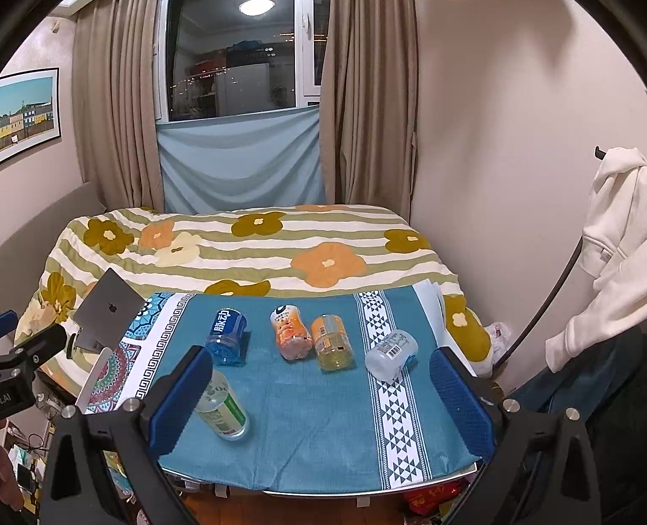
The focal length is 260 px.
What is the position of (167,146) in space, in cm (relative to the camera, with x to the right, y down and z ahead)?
(-101.1, -77.8, 135.6)

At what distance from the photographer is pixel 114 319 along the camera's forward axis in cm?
65.1

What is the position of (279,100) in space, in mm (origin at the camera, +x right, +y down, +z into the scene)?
(-269, -1021, 1393)

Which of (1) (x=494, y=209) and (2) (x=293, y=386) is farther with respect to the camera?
(1) (x=494, y=209)

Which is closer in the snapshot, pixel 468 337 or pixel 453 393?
pixel 453 393

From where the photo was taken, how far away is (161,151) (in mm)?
1361

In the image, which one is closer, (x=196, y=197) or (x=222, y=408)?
(x=222, y=408)

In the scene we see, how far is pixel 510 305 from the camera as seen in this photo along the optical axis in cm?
74.2

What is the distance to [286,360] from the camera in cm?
43.0

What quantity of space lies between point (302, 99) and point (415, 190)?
894 mm

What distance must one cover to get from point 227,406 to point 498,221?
0.989 meters

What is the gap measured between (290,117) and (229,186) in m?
0.596

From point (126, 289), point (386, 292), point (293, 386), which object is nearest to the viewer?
point (293, 386)

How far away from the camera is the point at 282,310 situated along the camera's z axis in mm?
456

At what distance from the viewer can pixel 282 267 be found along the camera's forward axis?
99.0 cm

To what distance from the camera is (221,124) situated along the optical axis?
1371 mm

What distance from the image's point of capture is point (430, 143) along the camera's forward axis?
1208 mm

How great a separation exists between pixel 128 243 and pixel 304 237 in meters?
0.943

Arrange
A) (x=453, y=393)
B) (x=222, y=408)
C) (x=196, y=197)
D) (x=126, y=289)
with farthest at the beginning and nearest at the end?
(x=196, y=197) → (x=126, y=289) → (x=222, y=408) → (x=453, y=393)

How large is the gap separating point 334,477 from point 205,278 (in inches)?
33.64

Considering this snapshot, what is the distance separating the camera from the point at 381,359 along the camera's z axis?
1.215 feet

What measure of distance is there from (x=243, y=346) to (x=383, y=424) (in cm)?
28.4

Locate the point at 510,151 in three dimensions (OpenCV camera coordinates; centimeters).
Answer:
(65.1, -39.6, 67.6)
